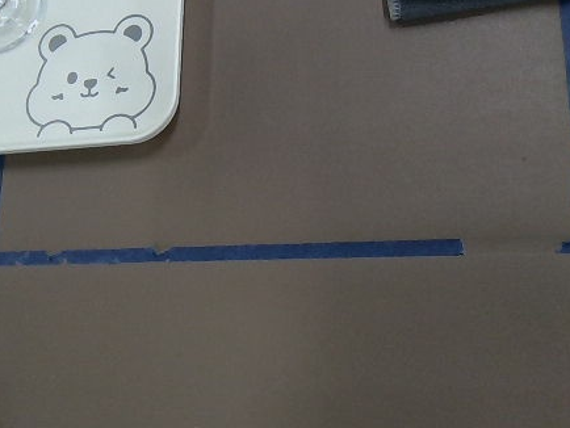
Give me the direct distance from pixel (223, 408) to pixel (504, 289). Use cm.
Approximately 18.1 cm.
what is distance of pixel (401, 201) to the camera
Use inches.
The depth is 14.7 in.
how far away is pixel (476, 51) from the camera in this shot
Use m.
It's roughly 0.383 m from the lens.
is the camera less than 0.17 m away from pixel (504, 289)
no
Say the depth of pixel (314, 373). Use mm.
I'd say 366 mm.
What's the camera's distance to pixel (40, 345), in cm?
Estimated at 41.0 cm.
